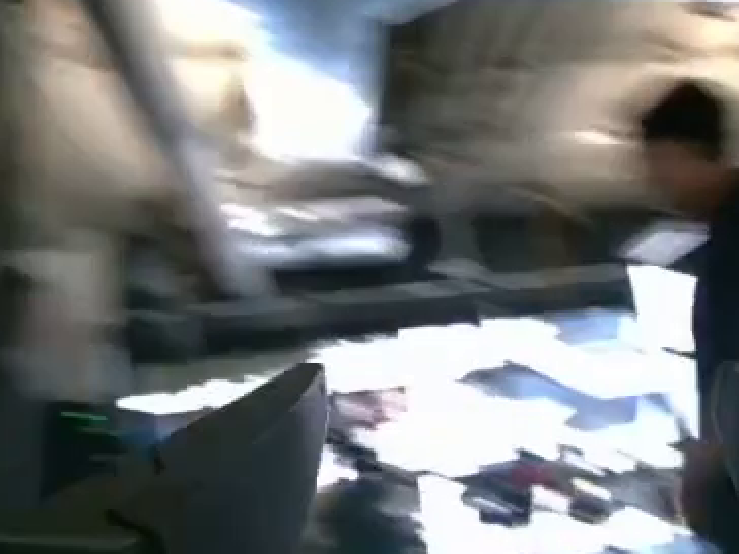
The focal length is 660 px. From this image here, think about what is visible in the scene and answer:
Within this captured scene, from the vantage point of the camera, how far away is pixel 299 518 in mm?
95

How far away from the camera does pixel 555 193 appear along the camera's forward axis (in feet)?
11.863

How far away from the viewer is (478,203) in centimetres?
365.8

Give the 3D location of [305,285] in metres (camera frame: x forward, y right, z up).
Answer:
(3.604, -0.318, -0.045)

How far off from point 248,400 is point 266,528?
0.055 feet

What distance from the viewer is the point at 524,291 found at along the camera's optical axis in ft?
11.253

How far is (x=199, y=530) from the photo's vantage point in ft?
0.224

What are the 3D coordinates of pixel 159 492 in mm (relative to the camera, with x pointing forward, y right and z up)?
(68, -20, -21)

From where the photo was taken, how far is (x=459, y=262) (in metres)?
3.546

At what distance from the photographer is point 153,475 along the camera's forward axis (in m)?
0.071

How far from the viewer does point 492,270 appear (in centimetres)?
350.6

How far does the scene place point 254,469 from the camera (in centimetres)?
8.0

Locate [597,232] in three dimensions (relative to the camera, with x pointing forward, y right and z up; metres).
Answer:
(3.510, 1.257, 0.247)
